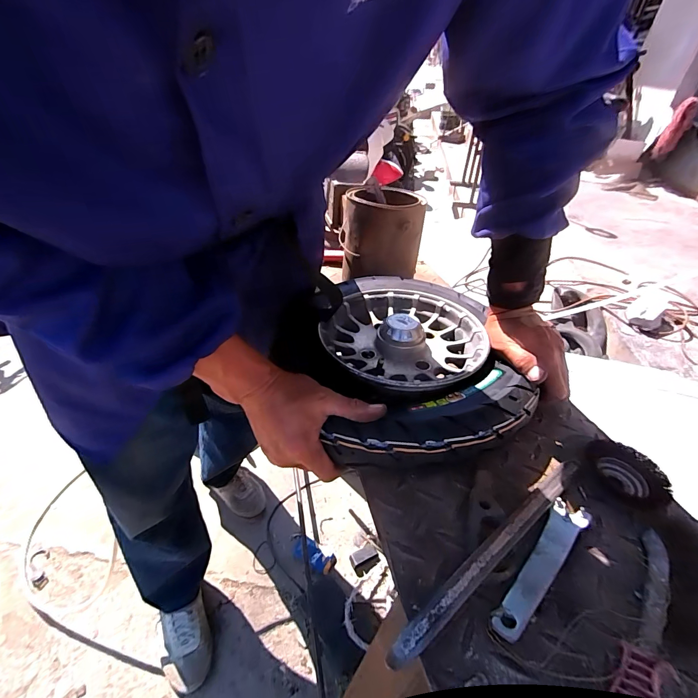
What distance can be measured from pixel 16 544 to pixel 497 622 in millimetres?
1218

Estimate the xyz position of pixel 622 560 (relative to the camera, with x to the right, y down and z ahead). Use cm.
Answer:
(24.3, 18.9, 31.3)

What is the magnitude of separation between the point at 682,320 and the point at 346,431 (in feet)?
4.36

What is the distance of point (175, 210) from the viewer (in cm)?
22.7

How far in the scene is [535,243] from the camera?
404 mm

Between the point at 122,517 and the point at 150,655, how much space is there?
44.8 centimetres

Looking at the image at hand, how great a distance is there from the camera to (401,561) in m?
0.30

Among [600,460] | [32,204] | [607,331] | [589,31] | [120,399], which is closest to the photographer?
[32,204]

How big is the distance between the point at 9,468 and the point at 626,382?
1879mm

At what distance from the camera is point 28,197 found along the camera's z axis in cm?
17.7

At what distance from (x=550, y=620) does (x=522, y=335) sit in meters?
0.28

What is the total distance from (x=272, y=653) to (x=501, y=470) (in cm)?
75.6

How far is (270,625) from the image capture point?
0.82 m

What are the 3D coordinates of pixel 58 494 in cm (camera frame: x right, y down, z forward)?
(-85.1, 42.5, 102.9)

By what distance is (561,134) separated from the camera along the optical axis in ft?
1.04

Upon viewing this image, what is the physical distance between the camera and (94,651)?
76.8 cm

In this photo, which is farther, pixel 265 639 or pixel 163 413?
pixel 265 639

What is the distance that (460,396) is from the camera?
37.7cm

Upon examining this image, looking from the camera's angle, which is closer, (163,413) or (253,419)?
(253,419)

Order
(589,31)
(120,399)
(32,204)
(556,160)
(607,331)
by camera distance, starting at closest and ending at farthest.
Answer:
1. (32,204)
2. (589,31)
3. (556,160)
4. (120,399)
5. (607,331)

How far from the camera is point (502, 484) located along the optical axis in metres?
0.36

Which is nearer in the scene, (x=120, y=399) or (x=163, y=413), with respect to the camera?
(x=120, y=399)

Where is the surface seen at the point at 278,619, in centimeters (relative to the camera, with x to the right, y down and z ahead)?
(-16.7, 64.1, 83.2)
